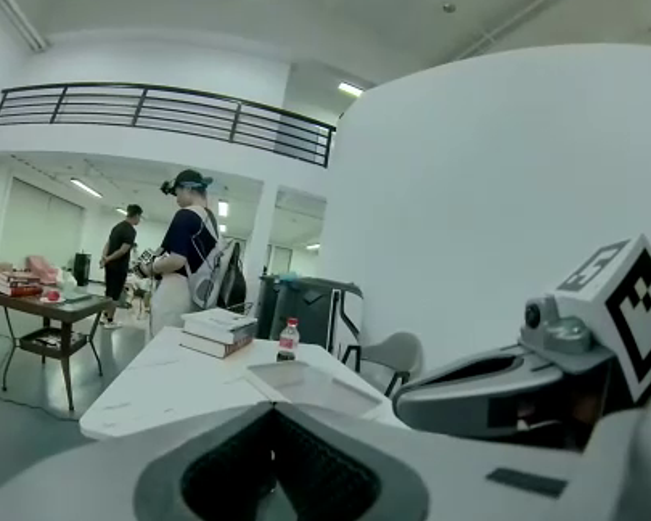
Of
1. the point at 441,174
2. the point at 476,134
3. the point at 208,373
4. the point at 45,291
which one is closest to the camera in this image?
the point at 208,373

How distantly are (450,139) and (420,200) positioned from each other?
0.503 metres

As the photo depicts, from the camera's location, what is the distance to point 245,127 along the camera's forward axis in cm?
338.8

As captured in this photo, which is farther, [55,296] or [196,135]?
[196,135]

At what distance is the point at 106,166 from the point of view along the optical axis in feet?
10.035

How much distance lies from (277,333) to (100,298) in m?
1.412

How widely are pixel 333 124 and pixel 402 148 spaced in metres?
2.643

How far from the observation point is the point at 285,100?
4090mm

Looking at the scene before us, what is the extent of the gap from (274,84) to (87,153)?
320.8 cm

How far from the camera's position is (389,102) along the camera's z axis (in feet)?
8.175

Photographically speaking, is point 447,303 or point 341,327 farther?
point 341,327

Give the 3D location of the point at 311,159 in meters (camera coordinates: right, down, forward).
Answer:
(-0.188, -1.593, 3.761)

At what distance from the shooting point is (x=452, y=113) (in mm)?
1673

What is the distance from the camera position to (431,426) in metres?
0.120

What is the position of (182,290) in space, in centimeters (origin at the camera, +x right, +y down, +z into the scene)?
(-77.5, 15.5, 116.6)

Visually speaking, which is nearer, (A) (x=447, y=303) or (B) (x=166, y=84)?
(A) (x=447, y=303)

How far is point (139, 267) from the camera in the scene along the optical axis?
1.130 m

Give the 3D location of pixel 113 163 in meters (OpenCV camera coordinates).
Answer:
(-3.277, -1.692, 2.860)

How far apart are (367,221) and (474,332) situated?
153.1 cm

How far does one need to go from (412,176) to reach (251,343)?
5.994 feet

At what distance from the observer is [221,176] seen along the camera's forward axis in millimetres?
3271

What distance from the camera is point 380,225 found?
230.0cm

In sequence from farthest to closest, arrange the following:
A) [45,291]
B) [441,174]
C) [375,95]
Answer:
[375,95]
[441,174]
[45,291]
